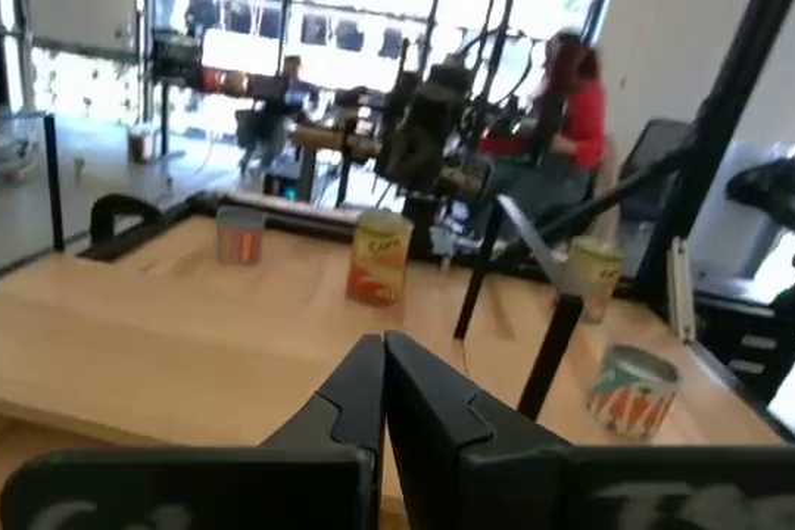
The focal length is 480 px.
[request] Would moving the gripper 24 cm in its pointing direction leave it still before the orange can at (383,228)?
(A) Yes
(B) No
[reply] (A)
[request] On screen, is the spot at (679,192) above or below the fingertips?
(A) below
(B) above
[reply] (B)
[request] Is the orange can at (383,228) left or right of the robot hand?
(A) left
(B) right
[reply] (B)
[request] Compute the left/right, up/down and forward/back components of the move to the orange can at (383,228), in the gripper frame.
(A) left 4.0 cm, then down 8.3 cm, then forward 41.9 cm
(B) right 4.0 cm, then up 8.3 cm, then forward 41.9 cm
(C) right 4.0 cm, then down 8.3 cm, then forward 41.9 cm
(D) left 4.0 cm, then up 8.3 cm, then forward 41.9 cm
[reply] (C)
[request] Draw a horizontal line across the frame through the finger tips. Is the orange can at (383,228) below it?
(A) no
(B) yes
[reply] (A)
